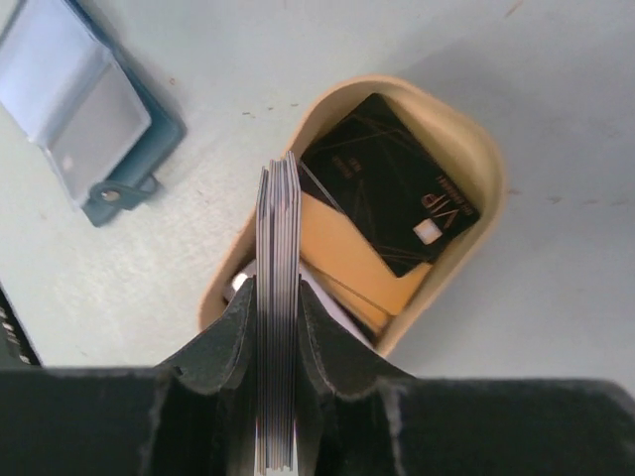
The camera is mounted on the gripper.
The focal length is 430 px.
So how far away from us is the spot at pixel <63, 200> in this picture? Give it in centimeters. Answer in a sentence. Looking through the camera, the spot at pixel <63, 200> is about 31.5 centimeters away.
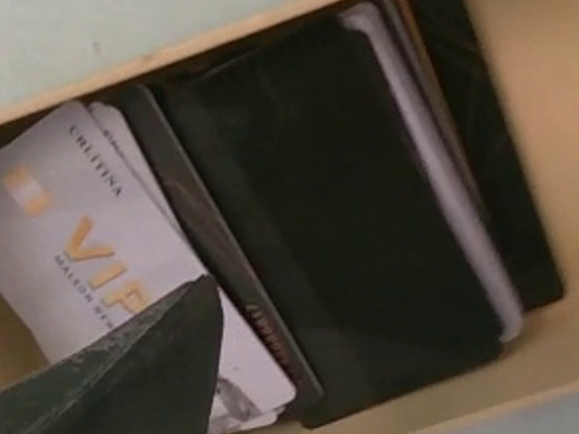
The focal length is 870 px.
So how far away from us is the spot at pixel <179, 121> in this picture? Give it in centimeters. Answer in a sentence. Looking through the camera, the spot at pixel <179, 121> is about 19.4 centimeters away.
